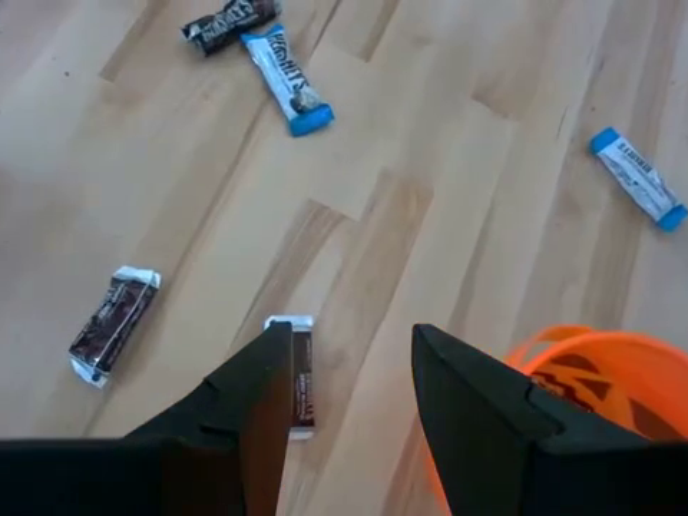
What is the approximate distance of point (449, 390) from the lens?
0.085 m

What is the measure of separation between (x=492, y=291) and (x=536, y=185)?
0.098 meters

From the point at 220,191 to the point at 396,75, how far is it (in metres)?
0.172

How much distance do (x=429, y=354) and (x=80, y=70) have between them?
0.348 m

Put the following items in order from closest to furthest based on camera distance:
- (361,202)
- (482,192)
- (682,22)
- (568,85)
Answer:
1. (361,202)
2. (482,192)
3. (568,85)
4. (682,22)

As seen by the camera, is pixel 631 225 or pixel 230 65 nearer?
pixel 230 65

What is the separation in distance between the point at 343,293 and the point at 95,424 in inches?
6.97

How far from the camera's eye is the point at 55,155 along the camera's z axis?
0.306 meters

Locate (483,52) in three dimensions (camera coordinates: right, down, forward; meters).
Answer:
(0.117, -0.174, 0.400)

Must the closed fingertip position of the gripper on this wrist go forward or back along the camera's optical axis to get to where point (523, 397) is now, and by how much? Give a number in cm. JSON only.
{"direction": "back", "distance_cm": 3.8}

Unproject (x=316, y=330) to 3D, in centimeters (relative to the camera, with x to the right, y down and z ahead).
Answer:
(-1.9, 4.9, 31.2)

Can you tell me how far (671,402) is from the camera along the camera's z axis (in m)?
0.252

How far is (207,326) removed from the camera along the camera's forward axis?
29.8 centimetres

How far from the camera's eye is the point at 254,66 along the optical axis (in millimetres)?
353

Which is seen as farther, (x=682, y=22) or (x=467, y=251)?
(x=682, y=22)

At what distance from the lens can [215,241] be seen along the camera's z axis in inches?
12.34

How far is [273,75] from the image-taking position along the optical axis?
33.9cm

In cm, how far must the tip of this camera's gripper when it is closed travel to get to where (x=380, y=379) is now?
21.3

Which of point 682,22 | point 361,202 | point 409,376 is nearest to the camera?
point 409,376

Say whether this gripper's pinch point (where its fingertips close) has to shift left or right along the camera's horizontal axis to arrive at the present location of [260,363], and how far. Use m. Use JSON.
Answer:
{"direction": "left", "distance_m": 0.017}

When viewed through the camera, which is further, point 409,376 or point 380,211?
point 380,211

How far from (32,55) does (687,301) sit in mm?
527

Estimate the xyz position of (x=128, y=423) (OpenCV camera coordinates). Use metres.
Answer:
(-0.133, 0.102, 0.274)

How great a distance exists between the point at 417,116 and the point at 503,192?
8.9 centimetres

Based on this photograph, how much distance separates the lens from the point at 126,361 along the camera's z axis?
0.927 ft

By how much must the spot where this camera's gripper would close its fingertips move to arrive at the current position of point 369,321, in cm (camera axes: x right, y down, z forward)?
(1.4, 2.4, 21.1)

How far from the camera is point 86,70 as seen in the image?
0.326 m
